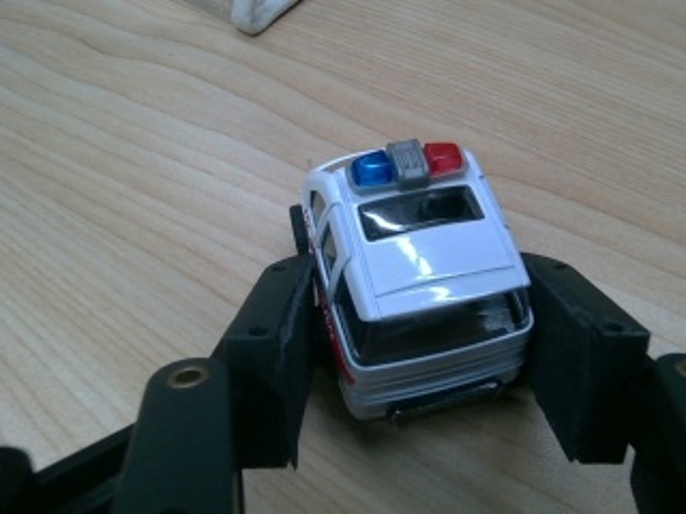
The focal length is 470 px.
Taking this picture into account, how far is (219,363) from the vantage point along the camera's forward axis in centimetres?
6.6

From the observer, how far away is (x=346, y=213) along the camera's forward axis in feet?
0.276

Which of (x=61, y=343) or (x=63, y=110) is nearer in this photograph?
(x=61, y=343)

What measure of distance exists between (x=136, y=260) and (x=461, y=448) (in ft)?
0.306

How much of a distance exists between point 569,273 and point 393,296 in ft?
0.111

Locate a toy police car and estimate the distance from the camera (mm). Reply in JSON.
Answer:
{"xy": [410, 283], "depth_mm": 76}

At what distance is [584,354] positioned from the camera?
0.216 feet

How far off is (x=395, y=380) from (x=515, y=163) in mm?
87

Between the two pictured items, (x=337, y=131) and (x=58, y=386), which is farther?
(x=337, y=131)

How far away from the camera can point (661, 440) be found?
2.31 inches

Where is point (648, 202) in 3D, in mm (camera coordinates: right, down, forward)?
(87, -16, 126)

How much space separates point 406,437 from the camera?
0.098 m

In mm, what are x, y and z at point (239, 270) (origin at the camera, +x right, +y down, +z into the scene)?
(-27, 4, 123)

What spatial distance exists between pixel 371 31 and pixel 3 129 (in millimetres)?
128

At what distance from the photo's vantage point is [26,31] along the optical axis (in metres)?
0.183

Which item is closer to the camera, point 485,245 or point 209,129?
point 485,245

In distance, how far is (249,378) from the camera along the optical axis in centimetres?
6.9

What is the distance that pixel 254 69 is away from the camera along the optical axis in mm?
165
